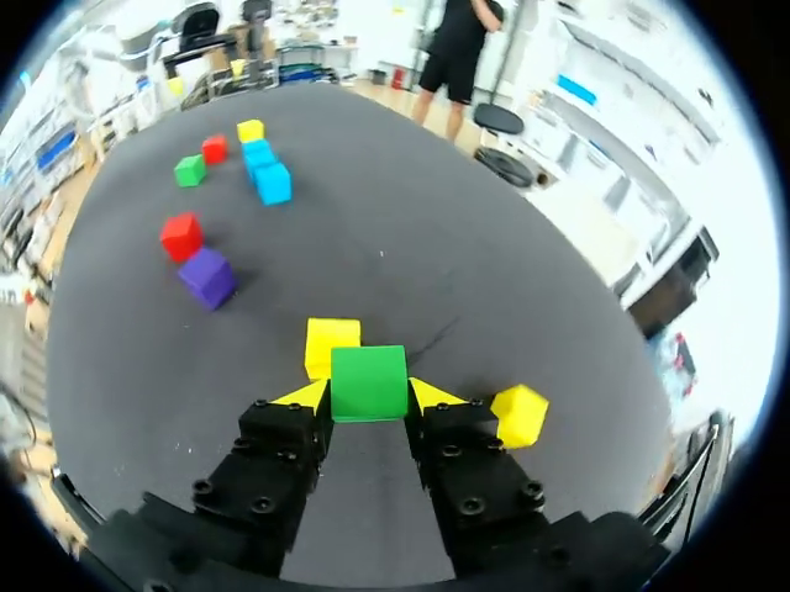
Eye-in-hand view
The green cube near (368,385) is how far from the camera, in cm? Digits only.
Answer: 9.3
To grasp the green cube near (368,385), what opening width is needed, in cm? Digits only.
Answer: 2.9
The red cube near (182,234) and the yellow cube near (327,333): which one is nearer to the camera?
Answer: yellow cube
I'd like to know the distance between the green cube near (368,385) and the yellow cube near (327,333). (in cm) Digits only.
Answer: 5.7
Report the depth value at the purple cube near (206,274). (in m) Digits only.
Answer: 0.151
